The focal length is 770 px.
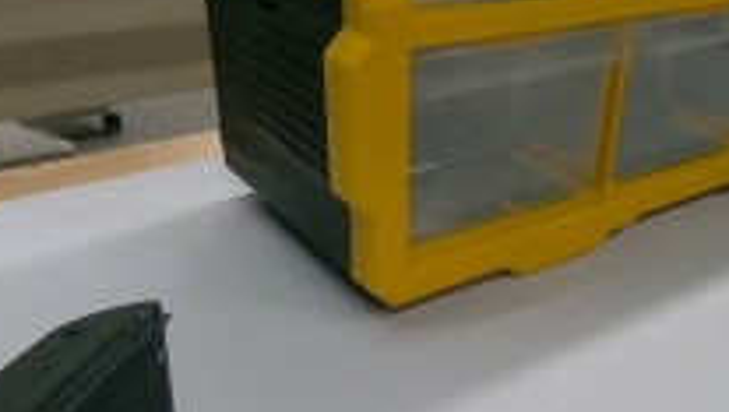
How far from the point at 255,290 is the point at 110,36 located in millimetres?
1187

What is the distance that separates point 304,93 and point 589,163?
0.463ft

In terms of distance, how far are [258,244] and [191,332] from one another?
75 millimetres

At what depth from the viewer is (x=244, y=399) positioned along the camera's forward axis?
27.0 centimetres

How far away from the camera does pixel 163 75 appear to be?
148.1cm

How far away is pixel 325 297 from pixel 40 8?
46.71 inches

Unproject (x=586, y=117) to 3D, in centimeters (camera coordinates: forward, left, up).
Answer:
(34.6, -10.1, 4.0)

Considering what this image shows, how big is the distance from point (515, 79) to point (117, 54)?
4.096 feet

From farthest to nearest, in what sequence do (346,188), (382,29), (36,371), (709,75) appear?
1. (709,75)
2. (346,188)
3. (382,29)
4. (36,371)

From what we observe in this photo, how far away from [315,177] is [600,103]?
135 mm

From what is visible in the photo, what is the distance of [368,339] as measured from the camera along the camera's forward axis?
30.0 centimetres

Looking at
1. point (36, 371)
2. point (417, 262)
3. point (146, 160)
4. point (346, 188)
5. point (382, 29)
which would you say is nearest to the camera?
point (36, 371)

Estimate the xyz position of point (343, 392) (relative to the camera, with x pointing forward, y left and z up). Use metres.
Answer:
(0.271, 0.007, -0.067)

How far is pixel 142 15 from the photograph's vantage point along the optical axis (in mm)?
1424

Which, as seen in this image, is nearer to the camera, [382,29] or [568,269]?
[382,29]

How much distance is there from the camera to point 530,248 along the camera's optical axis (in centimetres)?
33.7

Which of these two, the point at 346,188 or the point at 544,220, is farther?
the point at 544,220

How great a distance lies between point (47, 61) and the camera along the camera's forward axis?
4.518 feet

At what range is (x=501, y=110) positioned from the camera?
321 mm

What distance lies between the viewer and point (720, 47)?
38.3 cm

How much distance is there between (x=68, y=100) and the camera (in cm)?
141.6

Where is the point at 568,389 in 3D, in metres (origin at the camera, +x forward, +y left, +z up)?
(0.270, -0.075, -0.067)

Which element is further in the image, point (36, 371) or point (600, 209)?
point (600, 209)
